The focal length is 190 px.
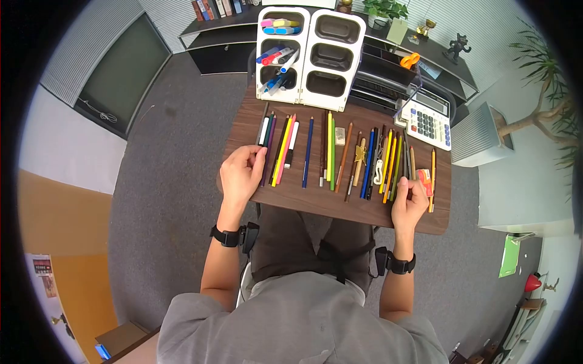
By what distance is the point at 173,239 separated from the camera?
1.035 meters

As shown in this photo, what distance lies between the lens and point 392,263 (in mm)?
364

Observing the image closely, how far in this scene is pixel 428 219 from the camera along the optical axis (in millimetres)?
383

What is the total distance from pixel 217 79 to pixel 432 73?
5.437 feet

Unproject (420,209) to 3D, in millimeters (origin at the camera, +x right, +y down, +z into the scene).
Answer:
(225, 34, 303)

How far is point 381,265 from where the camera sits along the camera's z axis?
14.95 inches

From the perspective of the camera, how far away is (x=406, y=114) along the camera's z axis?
383 millimetres

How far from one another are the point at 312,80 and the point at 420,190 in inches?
14.03

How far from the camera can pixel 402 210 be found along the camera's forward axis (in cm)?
32.2

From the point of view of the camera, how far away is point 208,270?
0.346 meters

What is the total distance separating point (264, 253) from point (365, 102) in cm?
50.7

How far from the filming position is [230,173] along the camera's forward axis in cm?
32.0

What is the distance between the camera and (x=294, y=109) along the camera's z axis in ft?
1.334

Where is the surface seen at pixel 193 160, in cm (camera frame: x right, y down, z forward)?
(-75.9, -22.1, 113.0)

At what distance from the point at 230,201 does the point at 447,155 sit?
0.562 metres

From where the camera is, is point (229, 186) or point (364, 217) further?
point (364, 217)

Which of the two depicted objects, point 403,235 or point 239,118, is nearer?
point 403,235

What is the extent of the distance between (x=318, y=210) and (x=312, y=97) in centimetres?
25.1

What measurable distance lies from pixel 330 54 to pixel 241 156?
1.087 ft

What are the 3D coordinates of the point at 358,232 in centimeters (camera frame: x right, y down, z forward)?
(18.3, 13.4, 58.7)

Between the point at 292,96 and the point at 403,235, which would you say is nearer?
the point at 403,235
